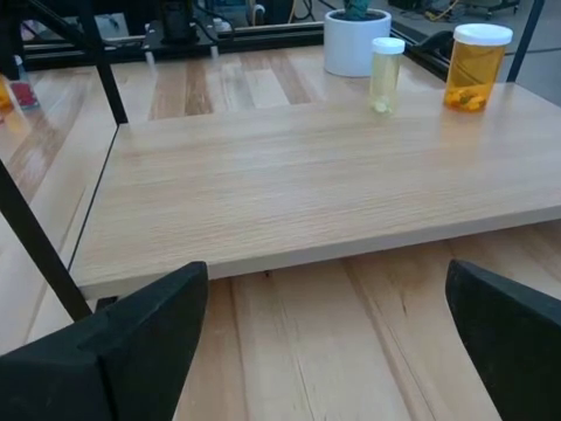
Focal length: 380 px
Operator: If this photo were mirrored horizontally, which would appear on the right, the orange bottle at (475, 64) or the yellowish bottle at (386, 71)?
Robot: The yellowish bottle
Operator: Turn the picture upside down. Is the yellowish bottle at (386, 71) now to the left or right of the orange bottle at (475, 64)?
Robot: Right
